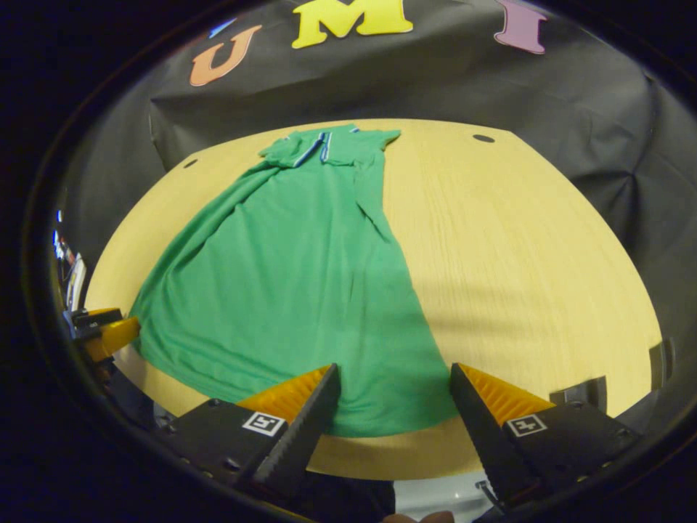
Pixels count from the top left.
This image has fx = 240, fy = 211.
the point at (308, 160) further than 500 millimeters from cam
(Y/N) N
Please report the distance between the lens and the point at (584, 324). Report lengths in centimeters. 12.1 centimeters
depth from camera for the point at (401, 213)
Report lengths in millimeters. 245 millimeters
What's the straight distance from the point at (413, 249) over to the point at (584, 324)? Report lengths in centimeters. 19.3 centimeters
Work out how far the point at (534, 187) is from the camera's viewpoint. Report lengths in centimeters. 26.1 centimeters
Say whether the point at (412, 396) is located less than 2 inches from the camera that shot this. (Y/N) N
